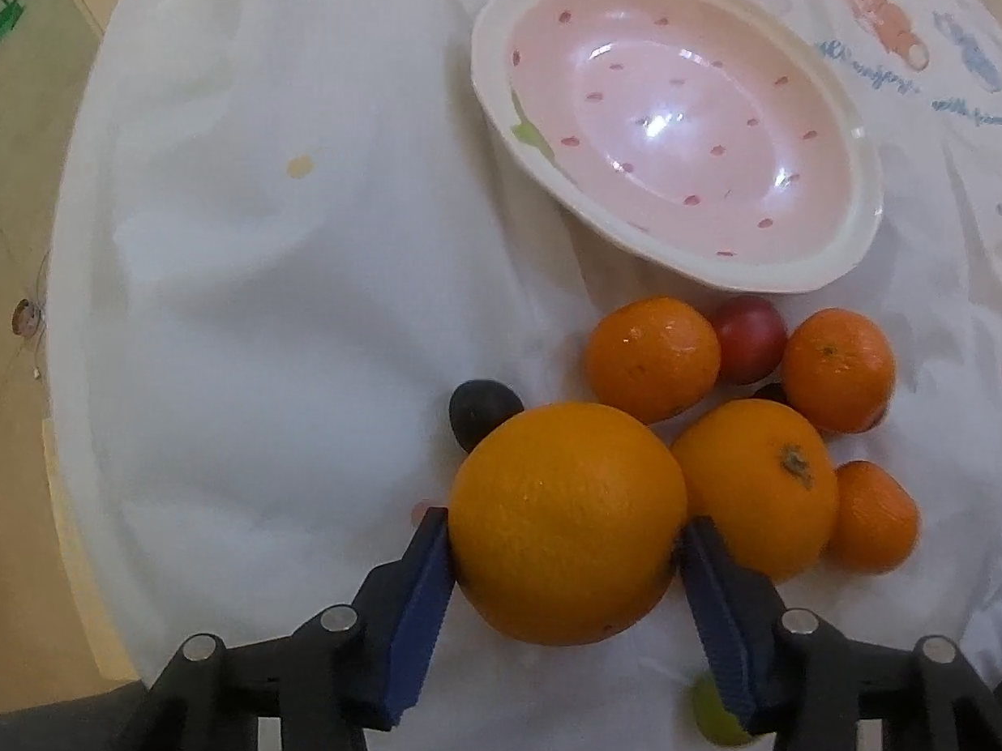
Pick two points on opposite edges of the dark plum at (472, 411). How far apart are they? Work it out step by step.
Actual span ≈ 2.0 cm
Opposite edges: (451, 429), (506, 385)
Apparent span = √((506 − 451)² + (429 − 385)²) = 70 px
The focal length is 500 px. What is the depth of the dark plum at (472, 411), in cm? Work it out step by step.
Distance from the camera = focal length × actual span / apparent span = 500 × 2.0 / 70 = 14.3 cm
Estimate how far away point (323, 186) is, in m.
0.139
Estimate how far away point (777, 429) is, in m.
0.137
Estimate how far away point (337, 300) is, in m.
0.138
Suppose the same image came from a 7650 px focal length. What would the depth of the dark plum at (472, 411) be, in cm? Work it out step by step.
Distance from the camera = focal length × actual span / apparent span = 7650 × 2.0 / 70 = 218.6 cm
